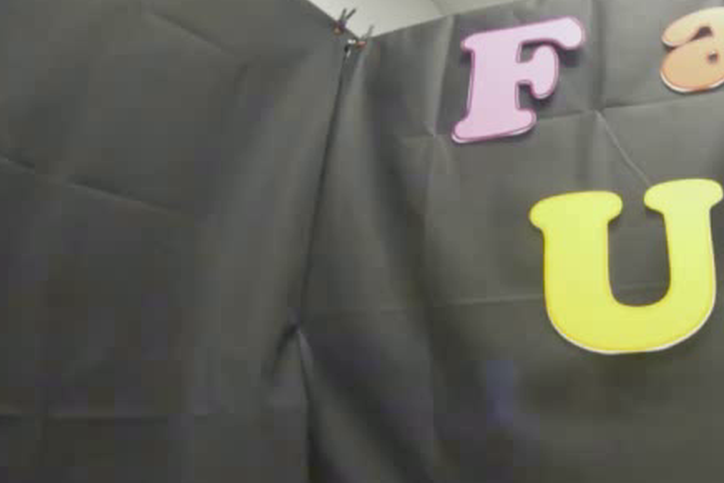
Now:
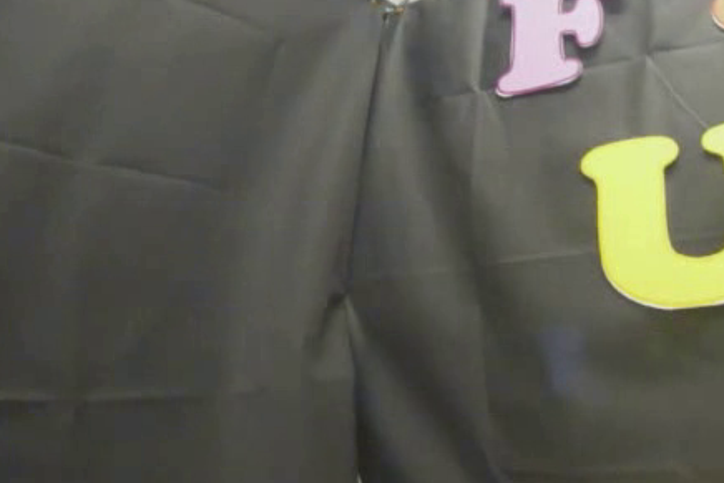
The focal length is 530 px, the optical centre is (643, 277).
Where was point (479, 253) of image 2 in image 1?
[429, 292]
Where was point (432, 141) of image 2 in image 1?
[388, 180]
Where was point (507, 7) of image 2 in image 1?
[467, 52]
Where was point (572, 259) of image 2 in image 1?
[518, 304]
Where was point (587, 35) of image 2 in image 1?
[541, 86]
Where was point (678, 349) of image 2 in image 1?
[615, 388]
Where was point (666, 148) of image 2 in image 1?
[611, 203]
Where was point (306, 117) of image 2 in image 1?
[268, 147]
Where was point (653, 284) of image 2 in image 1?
[594, 330]
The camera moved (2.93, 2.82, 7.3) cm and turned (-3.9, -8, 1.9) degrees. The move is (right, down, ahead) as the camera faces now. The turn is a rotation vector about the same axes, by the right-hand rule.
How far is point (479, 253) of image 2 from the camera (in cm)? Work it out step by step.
In image 1: (429, 292)
Lens distortion: too large to triangulate
Depth by eye ≈ 94.0 cm
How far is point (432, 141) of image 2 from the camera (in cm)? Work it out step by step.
In image 1: (388, 180)
Lens distortion: too large to triangulate
Depth by eye ≈ 101.7 cm
